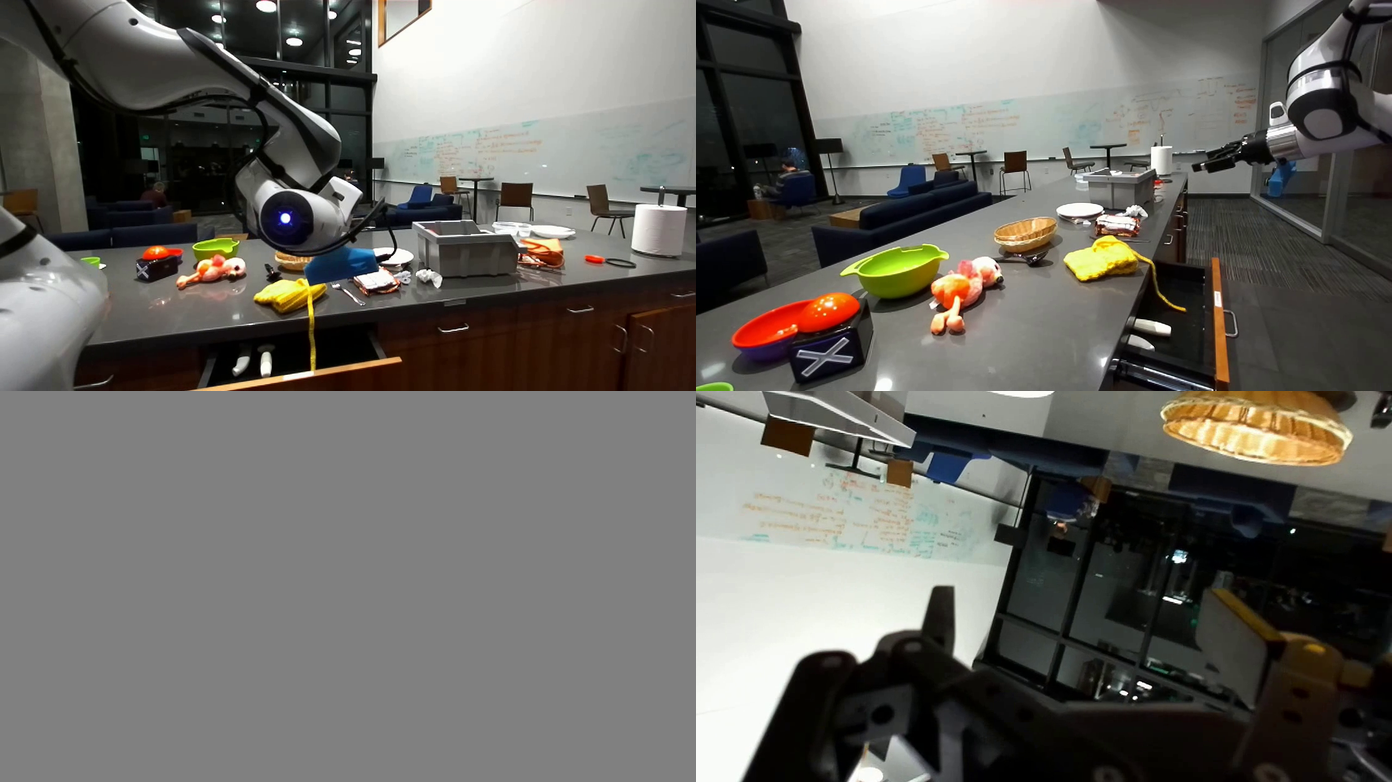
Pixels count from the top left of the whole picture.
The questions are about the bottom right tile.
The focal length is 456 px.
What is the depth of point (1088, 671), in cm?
577.8
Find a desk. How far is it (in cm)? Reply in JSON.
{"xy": [1116, 394], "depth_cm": 75.2}
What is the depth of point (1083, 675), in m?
5.803
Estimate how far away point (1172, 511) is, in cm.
543.4
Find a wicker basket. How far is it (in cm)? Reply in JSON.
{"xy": [1255, 418], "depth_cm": 53.0}
